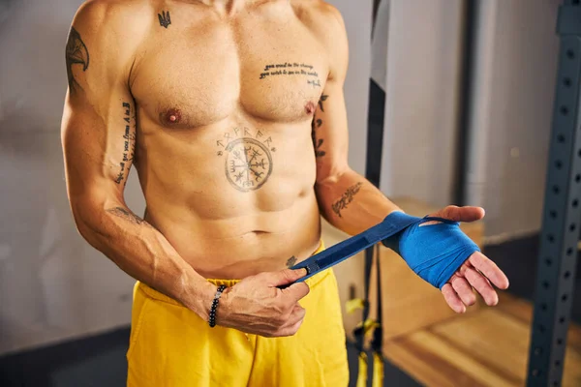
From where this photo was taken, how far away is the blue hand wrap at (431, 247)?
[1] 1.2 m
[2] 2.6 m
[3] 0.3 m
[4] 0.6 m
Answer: 1
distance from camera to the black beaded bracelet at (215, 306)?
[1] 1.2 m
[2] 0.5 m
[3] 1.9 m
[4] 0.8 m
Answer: 1
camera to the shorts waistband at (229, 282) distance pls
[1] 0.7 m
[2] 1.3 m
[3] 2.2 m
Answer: 2
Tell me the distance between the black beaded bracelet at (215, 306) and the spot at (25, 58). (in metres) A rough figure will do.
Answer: 0.5 m.
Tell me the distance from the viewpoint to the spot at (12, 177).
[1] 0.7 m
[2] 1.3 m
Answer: 2
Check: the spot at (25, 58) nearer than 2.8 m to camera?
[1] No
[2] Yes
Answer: 2
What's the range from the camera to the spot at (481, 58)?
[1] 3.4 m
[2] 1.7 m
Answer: 2
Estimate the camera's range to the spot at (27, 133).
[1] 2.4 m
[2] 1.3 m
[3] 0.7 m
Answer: 2
